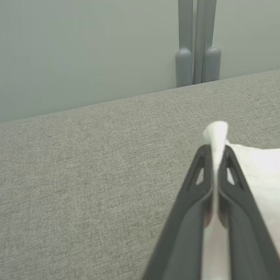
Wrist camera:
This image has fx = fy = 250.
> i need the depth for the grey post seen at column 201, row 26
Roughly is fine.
20 in.
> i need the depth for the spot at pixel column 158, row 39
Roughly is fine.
21 in.
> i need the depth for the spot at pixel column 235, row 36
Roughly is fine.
21 in.
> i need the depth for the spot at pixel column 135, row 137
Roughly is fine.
10 in.
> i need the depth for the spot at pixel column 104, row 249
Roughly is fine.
7 in.
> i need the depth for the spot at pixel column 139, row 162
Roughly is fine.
9 in.
